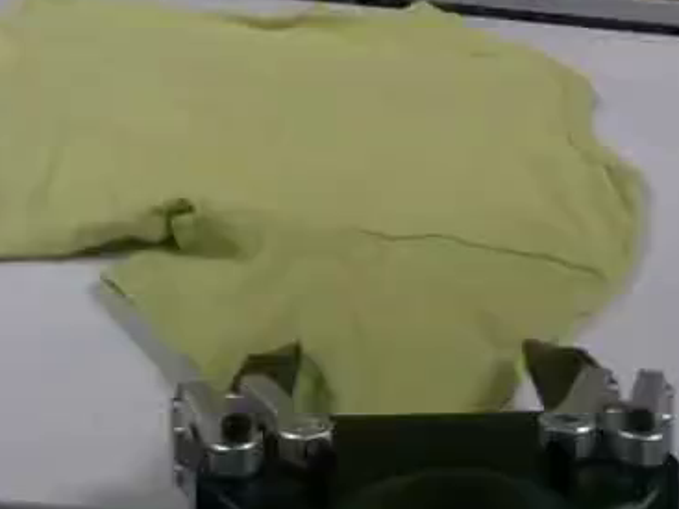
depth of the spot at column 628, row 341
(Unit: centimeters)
about 24 cm

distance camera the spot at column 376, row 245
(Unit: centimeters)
about 29 cm

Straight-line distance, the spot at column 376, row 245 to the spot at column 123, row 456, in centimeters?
about 14 cm

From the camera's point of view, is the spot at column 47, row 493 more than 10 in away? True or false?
false

